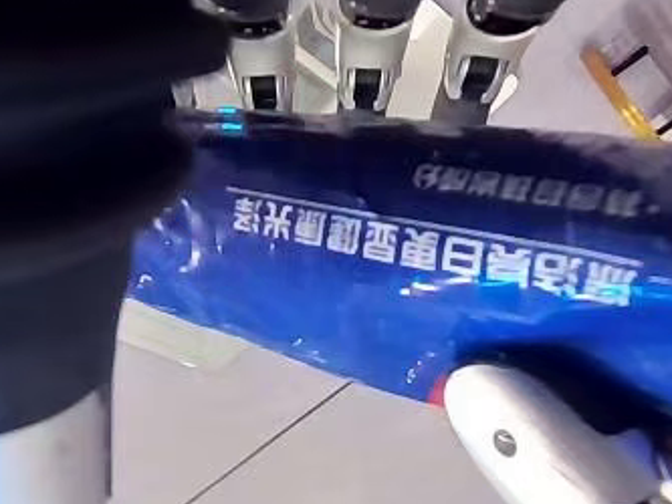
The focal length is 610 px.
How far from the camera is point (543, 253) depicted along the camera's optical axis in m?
0.083

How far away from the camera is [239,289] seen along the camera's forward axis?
11.6 centimetres

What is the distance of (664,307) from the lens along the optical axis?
73 mm

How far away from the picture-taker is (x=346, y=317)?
10.3 centimetres

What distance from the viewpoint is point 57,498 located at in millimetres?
65

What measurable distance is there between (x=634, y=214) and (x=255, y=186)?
0.199ft

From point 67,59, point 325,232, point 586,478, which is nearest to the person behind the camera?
point 67,59

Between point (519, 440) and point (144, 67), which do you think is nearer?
point (144, 67)

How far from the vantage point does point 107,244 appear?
0.192 feet

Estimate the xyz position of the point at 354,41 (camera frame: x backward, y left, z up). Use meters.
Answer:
(-0.144, -0.004, 0.047)

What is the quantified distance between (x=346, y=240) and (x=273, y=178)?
1.9cm

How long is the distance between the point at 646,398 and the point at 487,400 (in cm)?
1.9

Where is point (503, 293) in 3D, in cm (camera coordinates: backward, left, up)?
(-8.5, -2.2, -0.6)

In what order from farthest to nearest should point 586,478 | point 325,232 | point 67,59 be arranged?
point 325,232 > point 586,478 > point 67,59

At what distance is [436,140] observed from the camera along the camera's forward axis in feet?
0.335

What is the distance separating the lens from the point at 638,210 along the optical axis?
79mm

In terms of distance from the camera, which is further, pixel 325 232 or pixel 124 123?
pixel 325 232

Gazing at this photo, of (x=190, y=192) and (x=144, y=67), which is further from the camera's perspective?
(x=190, y=192)

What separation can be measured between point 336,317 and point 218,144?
38 millimetres

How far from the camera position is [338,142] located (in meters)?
0.110

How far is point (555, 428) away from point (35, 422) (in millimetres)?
62

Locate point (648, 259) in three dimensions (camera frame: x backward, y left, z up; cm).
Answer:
(-7.5, -3.6, -0.1)
